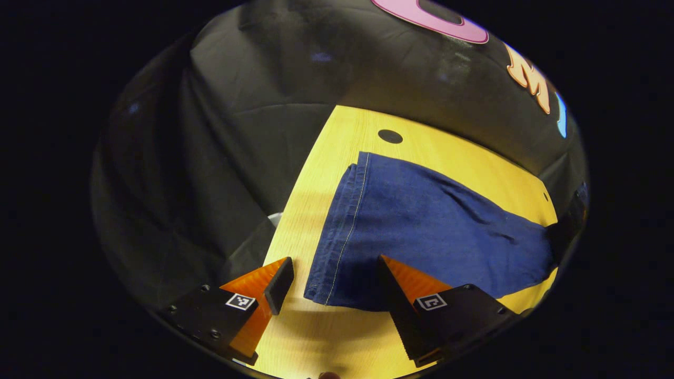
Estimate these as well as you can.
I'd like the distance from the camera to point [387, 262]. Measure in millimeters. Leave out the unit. 113
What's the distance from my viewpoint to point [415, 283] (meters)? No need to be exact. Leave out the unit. 0.08
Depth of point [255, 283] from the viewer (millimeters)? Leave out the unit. 80
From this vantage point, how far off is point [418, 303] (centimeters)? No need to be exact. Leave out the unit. 6
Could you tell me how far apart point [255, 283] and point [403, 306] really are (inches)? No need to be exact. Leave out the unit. 3
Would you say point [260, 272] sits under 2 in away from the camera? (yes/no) no
